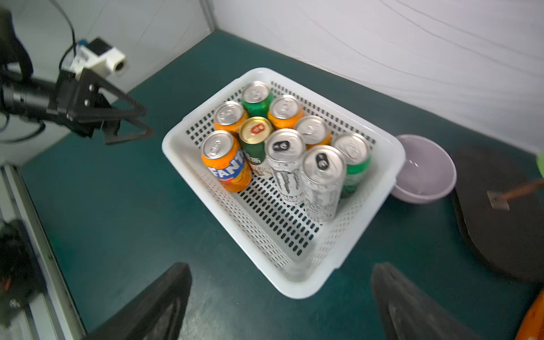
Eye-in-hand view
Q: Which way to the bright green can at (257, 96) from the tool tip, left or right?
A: left
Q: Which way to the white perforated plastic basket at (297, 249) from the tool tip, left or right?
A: right
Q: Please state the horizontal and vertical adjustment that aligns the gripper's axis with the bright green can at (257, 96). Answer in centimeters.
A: left 3.9 centimeters, then up 3.7 centimeters
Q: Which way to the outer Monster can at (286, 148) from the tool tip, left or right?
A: right
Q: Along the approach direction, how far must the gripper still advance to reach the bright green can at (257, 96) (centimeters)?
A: roughly 32.0 centimeters
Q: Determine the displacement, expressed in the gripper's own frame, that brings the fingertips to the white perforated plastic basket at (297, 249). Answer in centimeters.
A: right 3.4 centimeters, then down 18.2 centimeters, then forward 17.5 centimeters
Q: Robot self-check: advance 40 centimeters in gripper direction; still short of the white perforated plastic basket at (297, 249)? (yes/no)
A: no
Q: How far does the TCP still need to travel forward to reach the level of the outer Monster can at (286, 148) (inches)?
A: roughly 7.4 inches
